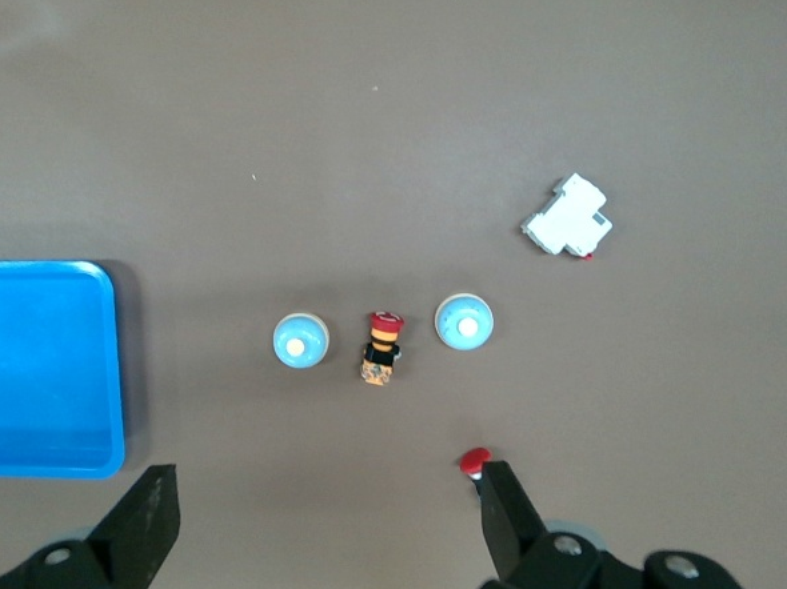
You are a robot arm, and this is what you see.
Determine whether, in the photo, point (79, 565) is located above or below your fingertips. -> below
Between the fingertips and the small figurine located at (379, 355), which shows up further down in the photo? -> the fingertips
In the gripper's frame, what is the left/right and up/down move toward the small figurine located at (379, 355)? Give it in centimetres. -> right 3.3, down 6.6
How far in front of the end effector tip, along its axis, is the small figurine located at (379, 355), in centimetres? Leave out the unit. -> 40.6
